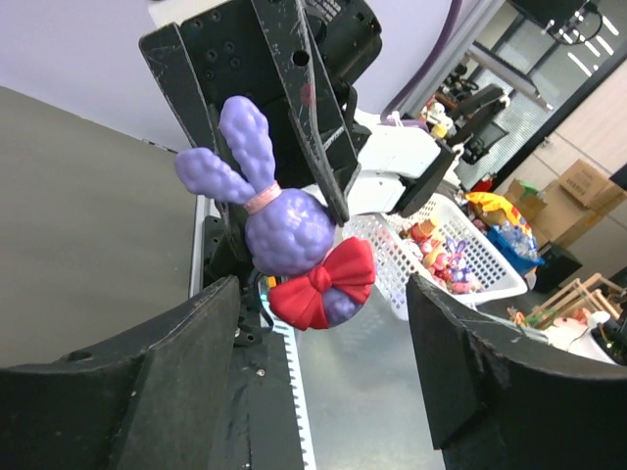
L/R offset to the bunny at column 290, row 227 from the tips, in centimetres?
left by 1.1 cm
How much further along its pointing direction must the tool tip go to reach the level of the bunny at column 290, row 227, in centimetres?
0.7 cm
